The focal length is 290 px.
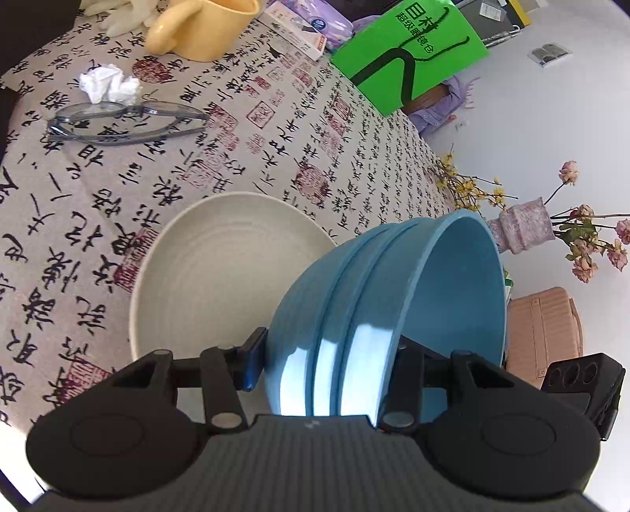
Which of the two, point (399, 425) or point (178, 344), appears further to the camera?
point (178, 344)

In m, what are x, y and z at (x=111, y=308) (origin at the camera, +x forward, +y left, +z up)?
(0.150, 0.125, -0.029)

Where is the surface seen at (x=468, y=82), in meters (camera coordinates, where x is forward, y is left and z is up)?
(1.944, -1.342, 1.565)

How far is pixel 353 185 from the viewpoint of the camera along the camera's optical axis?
1.232 ft

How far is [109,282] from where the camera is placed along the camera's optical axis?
6.01 inches

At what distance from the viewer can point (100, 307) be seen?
14.5cm

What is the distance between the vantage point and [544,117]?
1.174 metres

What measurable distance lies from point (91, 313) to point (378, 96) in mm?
591

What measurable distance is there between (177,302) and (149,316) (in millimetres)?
23

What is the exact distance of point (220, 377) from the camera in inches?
3.15

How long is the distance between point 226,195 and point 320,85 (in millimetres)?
334

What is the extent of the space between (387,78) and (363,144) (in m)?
0.191

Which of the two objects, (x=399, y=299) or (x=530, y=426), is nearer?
(x=530, y=426)

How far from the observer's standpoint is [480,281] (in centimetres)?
17.5

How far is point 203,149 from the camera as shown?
0.230 meters

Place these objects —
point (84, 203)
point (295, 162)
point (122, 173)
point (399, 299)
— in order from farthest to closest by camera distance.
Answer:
point (295, 162)
point (122, 173)
point (84, 203)
point (399, 299)

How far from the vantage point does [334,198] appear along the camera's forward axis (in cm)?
33.6

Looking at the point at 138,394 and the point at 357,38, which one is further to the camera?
the point at 357,38

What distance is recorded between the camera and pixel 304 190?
30.5cm

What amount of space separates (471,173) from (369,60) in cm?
129.6

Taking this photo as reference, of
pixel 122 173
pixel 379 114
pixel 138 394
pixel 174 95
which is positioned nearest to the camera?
pixel 138 394

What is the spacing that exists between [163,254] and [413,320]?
0.567ft

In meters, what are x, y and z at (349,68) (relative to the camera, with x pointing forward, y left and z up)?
(0.485, -0.070, 0.382)
